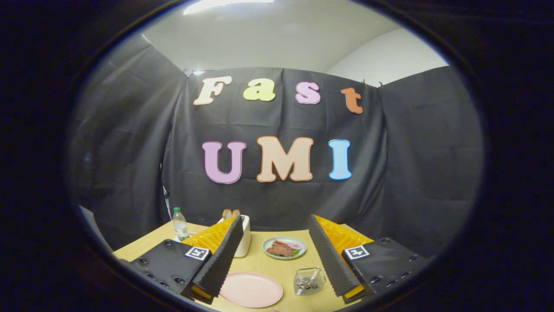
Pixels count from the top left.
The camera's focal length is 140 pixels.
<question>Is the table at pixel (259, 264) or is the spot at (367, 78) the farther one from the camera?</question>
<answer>spot at (367, 78)</answer>
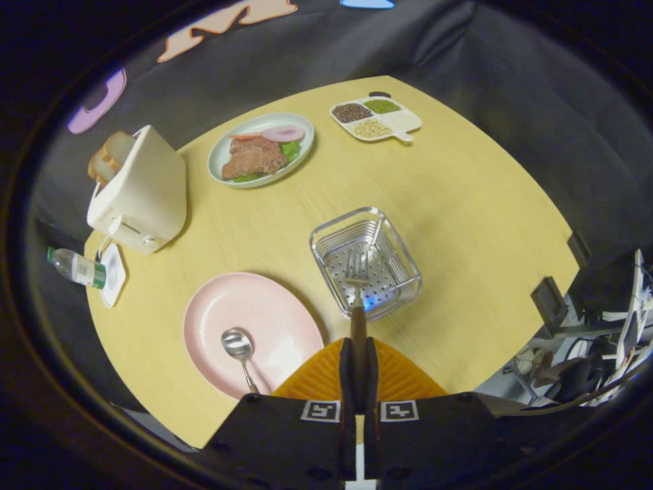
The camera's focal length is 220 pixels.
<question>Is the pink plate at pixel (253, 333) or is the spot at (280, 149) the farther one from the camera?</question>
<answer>spot at (280, 149)</answer>
